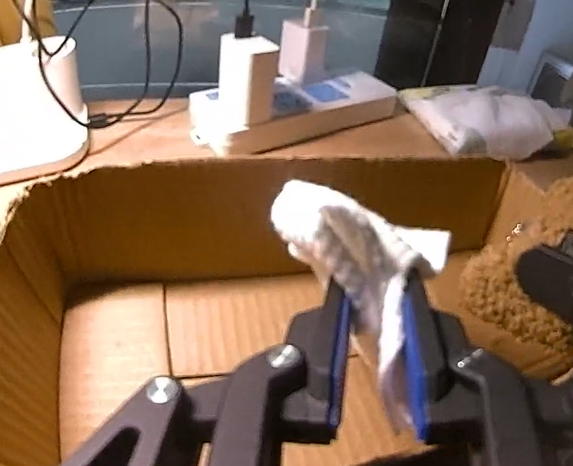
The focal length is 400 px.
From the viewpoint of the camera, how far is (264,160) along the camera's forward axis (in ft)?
0.58

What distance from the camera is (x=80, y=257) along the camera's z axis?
0.18 metres

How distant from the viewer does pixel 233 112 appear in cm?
28.8

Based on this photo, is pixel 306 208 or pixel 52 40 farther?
pixel 52 40

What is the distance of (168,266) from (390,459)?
145 mm

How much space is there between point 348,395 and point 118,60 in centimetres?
40.2

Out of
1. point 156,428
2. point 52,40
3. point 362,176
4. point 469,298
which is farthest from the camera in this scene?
point 52,40

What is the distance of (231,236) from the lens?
195 mm

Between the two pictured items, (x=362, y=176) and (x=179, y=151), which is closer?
(x=362, y=176)

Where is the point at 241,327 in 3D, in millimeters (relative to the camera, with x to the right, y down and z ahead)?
(-23, 46, 189)

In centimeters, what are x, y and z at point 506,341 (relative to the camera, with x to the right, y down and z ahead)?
(9.1, 4.9, 14.7)

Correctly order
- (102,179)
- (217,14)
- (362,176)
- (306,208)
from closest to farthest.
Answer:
(306,208)
(102,179)
(362,176)
(217,14)

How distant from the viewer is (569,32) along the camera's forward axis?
1716 millimetres

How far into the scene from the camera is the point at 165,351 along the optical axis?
0.573ft

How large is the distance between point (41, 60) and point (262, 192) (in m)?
0.21

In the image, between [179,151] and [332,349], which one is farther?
[179,151]

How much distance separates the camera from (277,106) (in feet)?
1.01

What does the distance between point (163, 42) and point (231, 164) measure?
1.017ft

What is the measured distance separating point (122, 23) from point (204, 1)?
0.349 ft

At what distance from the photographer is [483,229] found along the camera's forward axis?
232mm

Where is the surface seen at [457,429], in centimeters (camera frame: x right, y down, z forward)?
(3.0, 3.9, 6.5)

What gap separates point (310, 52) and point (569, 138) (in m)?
0.29

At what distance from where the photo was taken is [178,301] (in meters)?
0.20
